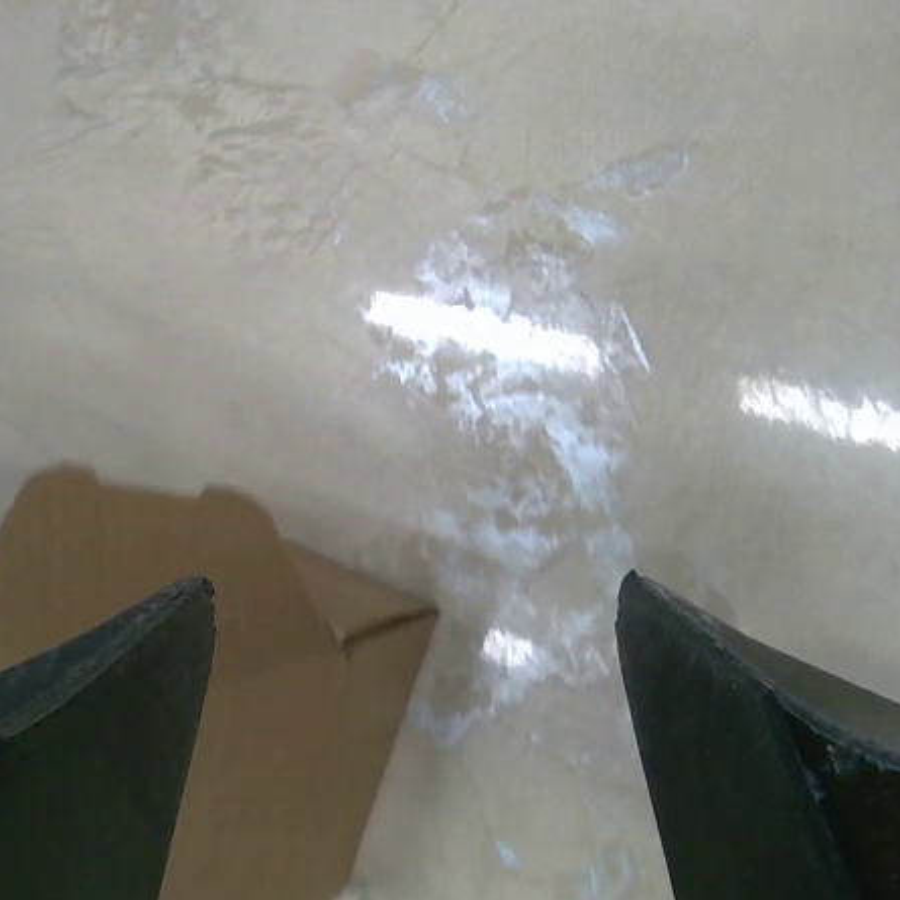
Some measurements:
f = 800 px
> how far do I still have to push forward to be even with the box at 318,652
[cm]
Roughly 2.1 centimeters ahead of the tips.
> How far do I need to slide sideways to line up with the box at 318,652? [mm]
About 25 millimeters left, I think.
